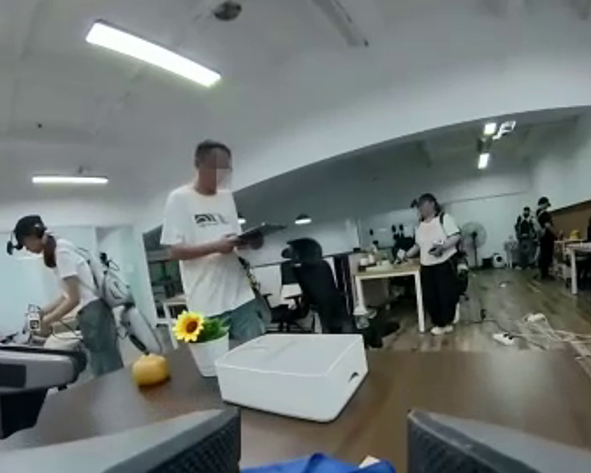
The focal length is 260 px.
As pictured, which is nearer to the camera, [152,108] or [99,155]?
[152,108]

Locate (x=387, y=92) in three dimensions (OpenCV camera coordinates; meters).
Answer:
(0.912, -1.522, 2.555)

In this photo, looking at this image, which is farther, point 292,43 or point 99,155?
point 99,155

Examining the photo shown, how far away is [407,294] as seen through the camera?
13.663 ft

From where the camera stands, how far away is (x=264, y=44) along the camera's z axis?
278.5 centimetres

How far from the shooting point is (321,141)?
117.87 inches

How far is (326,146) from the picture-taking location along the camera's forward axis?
9.719 feet

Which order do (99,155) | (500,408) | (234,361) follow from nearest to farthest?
(500,408) < (234,361) < (99,155)

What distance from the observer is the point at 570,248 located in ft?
8.627

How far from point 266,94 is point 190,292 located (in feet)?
9.649

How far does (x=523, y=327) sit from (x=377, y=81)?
2.965m

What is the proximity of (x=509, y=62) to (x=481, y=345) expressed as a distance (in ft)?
8.791

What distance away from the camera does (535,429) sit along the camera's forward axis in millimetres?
202

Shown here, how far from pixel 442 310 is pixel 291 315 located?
1698 millimetres

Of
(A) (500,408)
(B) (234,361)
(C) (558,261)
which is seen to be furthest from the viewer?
(C) (558,261)

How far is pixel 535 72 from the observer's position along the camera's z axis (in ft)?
5.745

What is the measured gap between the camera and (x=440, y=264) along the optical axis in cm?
255.6

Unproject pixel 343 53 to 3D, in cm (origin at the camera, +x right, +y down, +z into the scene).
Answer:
(49.8, -210.3, 278.5)

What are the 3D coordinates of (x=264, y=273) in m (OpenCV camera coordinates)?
(-0.411, 0.481, 3.486)

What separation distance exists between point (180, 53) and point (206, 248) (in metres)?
1.811

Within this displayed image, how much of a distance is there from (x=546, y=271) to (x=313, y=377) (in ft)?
17.907

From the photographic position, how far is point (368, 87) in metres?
2.665

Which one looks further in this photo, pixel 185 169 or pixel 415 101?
pixel 185 169
